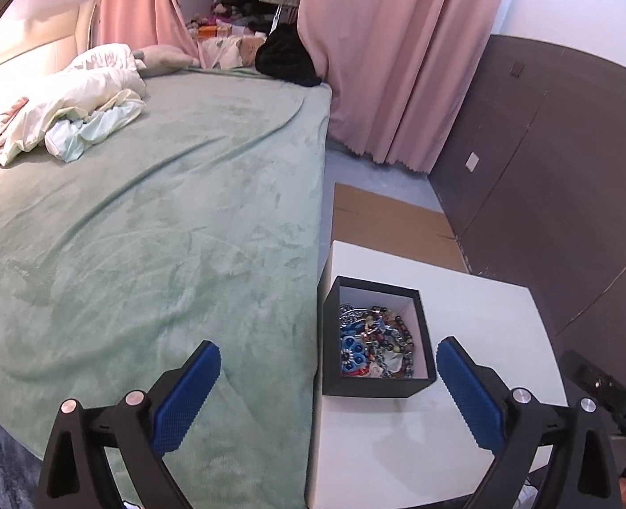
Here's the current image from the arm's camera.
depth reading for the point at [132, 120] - 65.8 cm
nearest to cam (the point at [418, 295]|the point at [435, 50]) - the point at [418, 295]
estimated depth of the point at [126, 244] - 33.4 cm
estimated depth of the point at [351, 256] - 41.8 cm
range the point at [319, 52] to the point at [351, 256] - 133.2 cm
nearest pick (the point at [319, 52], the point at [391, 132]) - the point at [319, 52]
